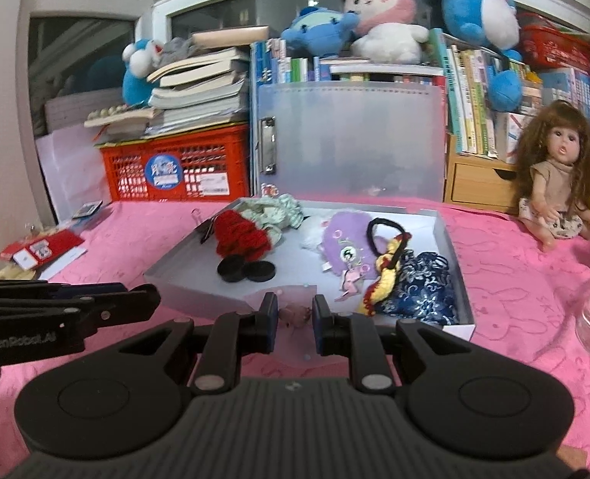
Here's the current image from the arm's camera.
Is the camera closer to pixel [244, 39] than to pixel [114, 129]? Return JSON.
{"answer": true}
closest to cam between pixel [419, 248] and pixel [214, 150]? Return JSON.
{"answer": "pixel [419, 248]"}
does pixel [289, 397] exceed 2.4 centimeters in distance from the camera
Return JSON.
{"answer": true}
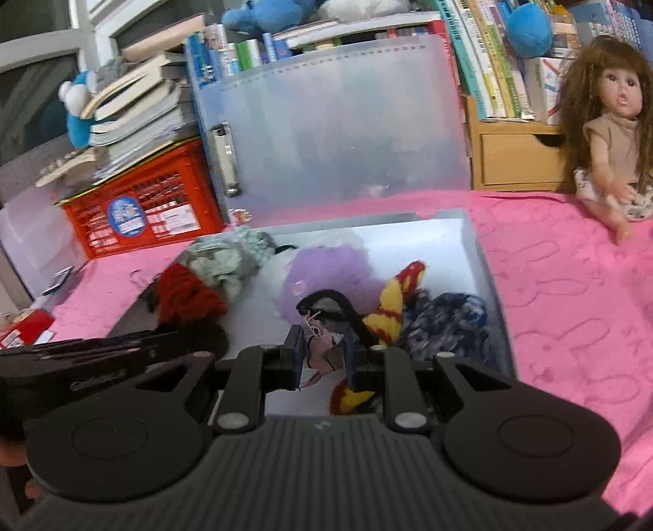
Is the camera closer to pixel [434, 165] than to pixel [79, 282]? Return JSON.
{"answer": true}
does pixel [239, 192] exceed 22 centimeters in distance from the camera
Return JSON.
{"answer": true}
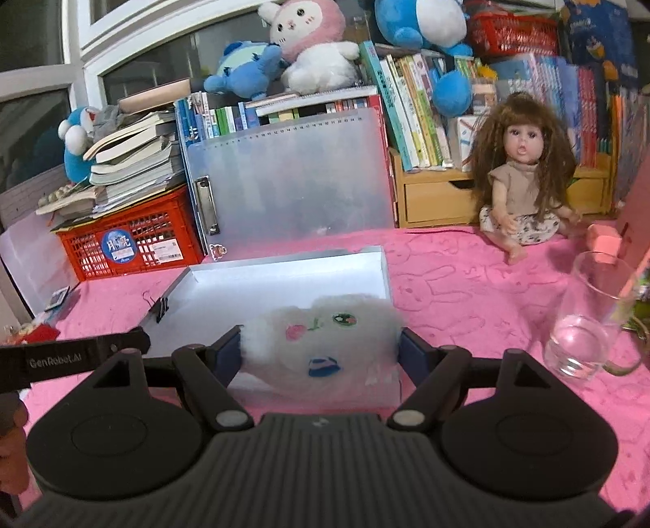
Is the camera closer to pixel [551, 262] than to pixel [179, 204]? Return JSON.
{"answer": true}
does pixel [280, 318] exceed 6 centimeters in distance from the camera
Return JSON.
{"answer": true}
